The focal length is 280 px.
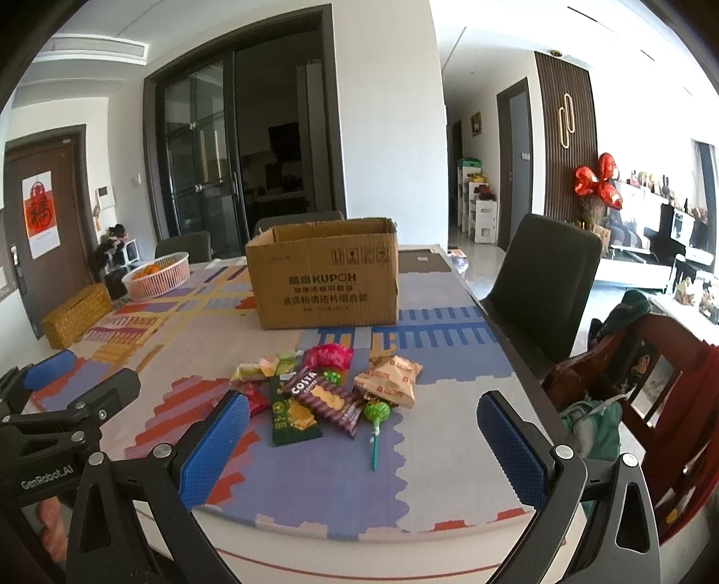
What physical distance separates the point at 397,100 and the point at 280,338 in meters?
1.467

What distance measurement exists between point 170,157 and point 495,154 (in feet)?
11.931

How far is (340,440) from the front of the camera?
0.259 metres

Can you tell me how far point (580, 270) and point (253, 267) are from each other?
0.741 meters

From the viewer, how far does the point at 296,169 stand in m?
2.628

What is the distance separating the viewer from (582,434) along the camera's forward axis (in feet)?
1.111

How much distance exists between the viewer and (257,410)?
0.953ft

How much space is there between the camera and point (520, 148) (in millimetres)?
2620

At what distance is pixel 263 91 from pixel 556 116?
8.083ft

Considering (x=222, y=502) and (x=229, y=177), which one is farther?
(x=229, y=177)

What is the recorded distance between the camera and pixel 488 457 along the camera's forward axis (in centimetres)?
21.8

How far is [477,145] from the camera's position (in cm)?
348.6

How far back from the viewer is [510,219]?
3.185m

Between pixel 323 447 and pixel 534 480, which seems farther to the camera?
pixel 323 447

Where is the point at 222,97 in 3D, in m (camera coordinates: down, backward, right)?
(-1.459, -1.297, -0.974)

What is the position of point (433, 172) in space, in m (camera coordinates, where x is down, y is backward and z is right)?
(-0.777, -1.400, 0.397)

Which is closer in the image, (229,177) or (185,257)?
(185,257)
